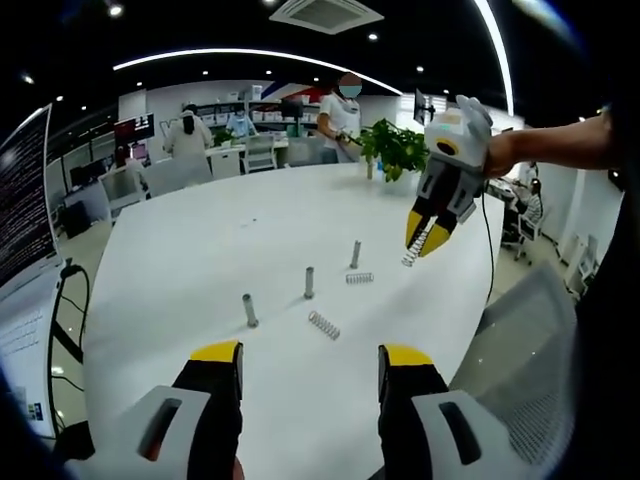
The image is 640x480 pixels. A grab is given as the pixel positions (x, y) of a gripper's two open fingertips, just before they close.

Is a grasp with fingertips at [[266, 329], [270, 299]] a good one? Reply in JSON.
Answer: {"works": false, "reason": "misses"}

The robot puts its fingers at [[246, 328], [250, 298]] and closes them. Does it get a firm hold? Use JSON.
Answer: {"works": true}

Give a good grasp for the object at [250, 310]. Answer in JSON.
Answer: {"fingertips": [[238, 310], [263, 314]]}

